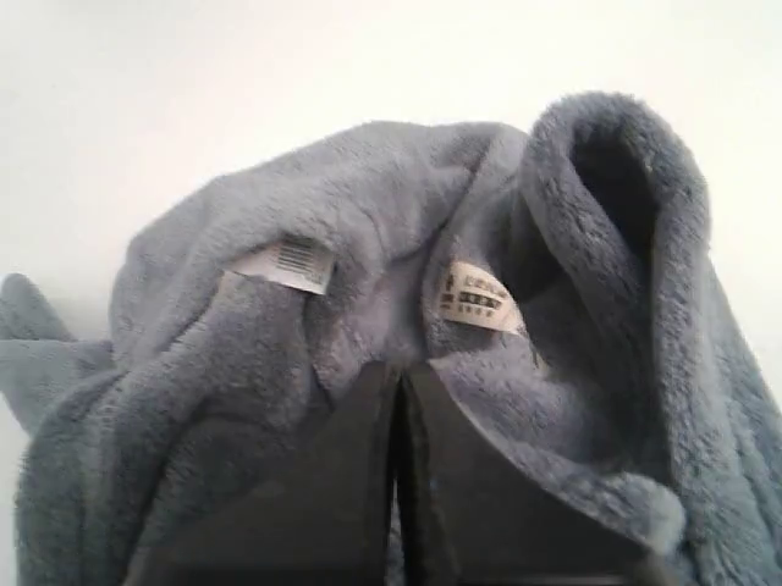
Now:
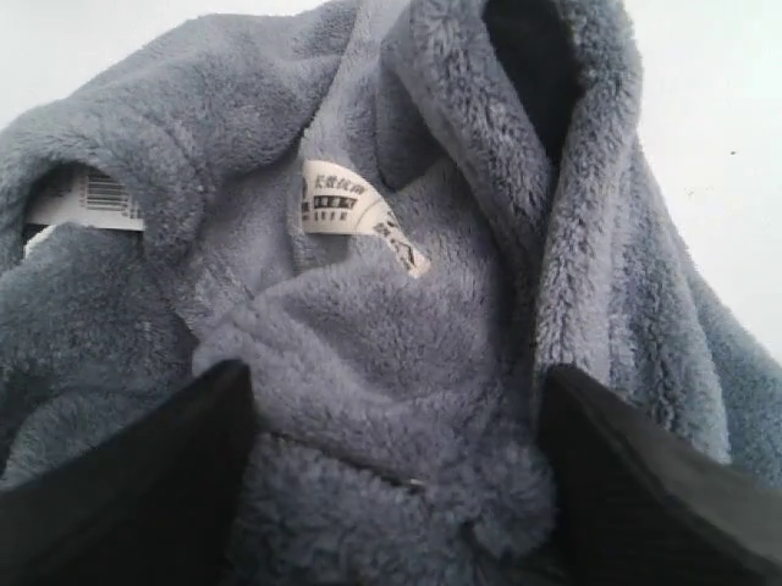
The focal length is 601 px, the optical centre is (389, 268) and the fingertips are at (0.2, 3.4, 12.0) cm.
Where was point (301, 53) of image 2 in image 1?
[438, 161]
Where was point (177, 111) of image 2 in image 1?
[381, 210]
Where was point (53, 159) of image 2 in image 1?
[295, 234]
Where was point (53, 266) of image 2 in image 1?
[249, 311]
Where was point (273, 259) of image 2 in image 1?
[397, 331]
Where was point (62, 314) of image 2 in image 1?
[251, 353]
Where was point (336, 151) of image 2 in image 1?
[480, 259]
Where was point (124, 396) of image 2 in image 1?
[260, 427]
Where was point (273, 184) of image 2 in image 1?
[400, 268]
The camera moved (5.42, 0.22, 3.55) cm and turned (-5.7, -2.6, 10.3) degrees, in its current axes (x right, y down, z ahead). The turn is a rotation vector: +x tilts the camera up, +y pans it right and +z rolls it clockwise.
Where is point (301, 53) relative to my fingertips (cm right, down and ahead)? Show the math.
Match in image 1: (438, 161)
Lens distortion: small
Corrected for the turn = (438, 161) rotated by (5.7, 2.6, -10.3) degrees = (441, 88)
Parallax in x = 441 - 301 = 140 px
Pixels from centre = 441 - 389 = 52 px
Depth = (focal length × move right - pixels from centre × move ahead) / parallax = (601 × 5.42 - 52 × 3.55) / 140 = (3257.42 - 184.6) / 140 = 3072.82 / 140 = 21.9 cm
Right of the camera = (x - centre x) × depth / focal length = (301 - 389) × 21.9 / 601 = -3.2 cm
Down from the camera = (y - centre y) × depth / focal length = (53 - 268) × 21.9 / 601 = -7.8 cm
Offset = (right, down, depth) - fingertips = (-3.2, -7.8, 21.9) - (0.2, 3.4, 12.0) = (-3.4, -11.2, 9.9) cm
Would closing now pinch that exact spot? no
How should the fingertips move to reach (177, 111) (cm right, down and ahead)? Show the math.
Match in image 1: (381, 210)
Lens distortion: small
Corrected for the turn = (381, 210) rotated by (5.7, 2.6, -10.3) degrees = (392, 149)
Parallax in x = 392 - 177 = 215 px
Pixels from centre = 392 - 389 = 3 px
Depth = (focal length × move right - pixels from centre × move ahead) / parallax = (601 × 5.42 - 3 × 3.55) / 215 = (3257.42 - 10.65) / 215 = 3246.77 / 215 = 15.1 cm
Right of the camera = (x - centre x) × depth / focal length = (177 - 389) × 15.1 / 601 = -5.3 cm
Down from the camera = (y - centre y) × depth / focal length = (111 - 268) × 15.1 / 601 = -3.9 cm
Offset = (right, down, depth) - fingertips = (-5.3, -3.9, 15.1) - (0.2, 3.4, 12.0) = (-5.5, -7.3, 3.1) cm
Would closing now pinch that exact spot? no
